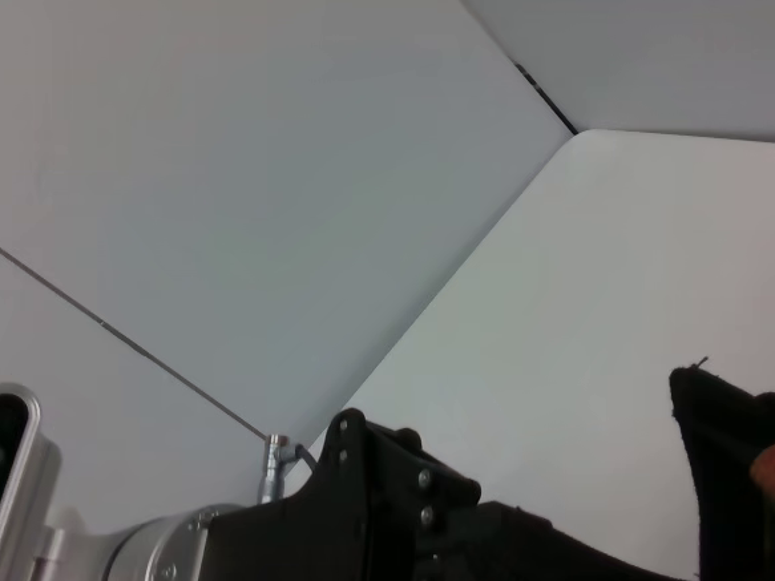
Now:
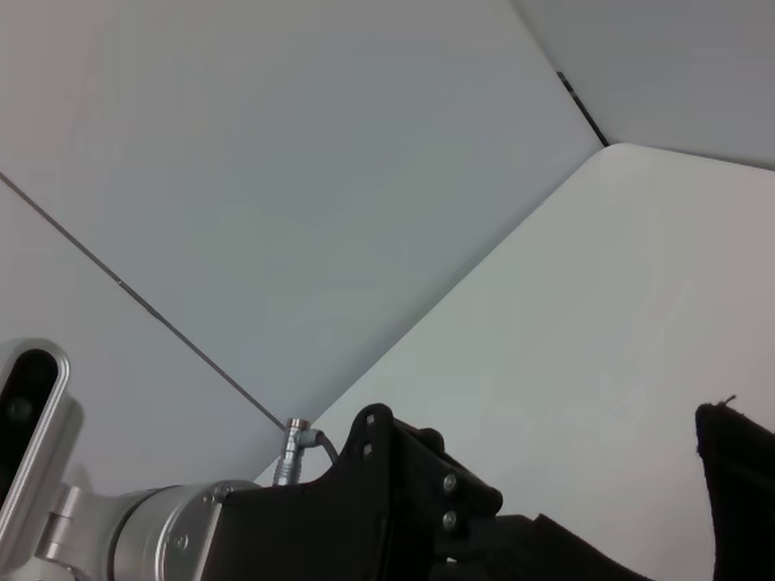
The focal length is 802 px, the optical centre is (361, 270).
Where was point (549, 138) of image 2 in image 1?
[517, 133]
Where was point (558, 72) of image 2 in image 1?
[517, 65]
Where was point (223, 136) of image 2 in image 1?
[188, 164]
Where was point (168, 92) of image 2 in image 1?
[127, 126]
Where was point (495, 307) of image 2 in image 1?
[480, 306]
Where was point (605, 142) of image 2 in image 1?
[574, 131]
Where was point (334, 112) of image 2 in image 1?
[297, 128]
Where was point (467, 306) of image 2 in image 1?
[453, 308]
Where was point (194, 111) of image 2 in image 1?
[156, 141]
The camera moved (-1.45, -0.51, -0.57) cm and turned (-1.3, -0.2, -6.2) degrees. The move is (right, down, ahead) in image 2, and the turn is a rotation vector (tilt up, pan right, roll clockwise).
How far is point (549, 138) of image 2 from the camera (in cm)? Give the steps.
Same point in image 1: (517, 133)
Lens distortion: small
Corrected for the turn = (517, 133) rotated by (1.3, 0.2, 6.2) degrees = (535, 132)
Shift in x = 535 - 549 = -14 px
Pixels from centre = 535 - 361 = 174 px
Depth = (focal length * move right - pixels from centre * move ahead) / shift = (802 * (-1.45) - 174 * (-0.57)) / (-14) = (-1162.9 - (-99.18)) / (-14) = -1063.72 / (-14) = 76.0 cm
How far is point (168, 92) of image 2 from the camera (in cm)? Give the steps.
Same point in image 1: (127, 126)
Lens distortion: small
Corrected for the turn = (127, 126) rotated by (1.3, 0.2, 6.2) degrees = (147, 83)
Shift in x = 147 - 168 = -21 px
Pixels from centre = 147 - 361 = -214 px
Depth = (focal length * move right - pixels from centre * move ahead) / shift = (802 * (-1.45) - (-214) * (-0.57)) / (-21) = (-1162.9 - 121.98) / (-21) = -1284.88 / (-21) = 61.2 cm
